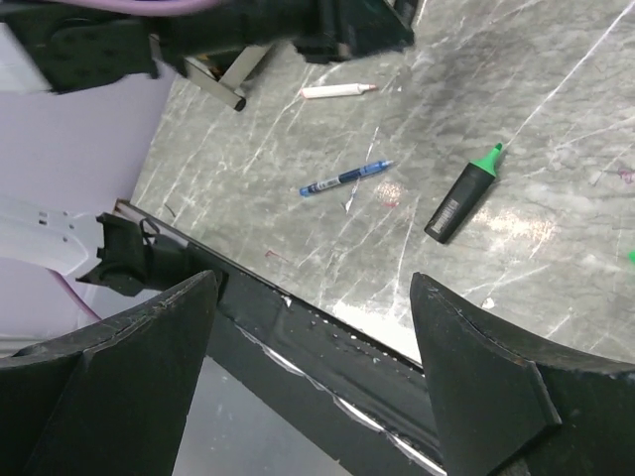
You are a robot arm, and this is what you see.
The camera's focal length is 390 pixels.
<question>If this shot were displayed unmirrored, unlike a selfie preview, is the blue ballpoint @ column 380, row 166 on the left or right of the stubby black highlighter @ column 477, row 178?</question>
<answer>left</answer>
<question>Turn this picture through a full turn: is the stubby black highlighter @ column 477, row 178 then on the right or left of it?</question>
<answer>right</answer>
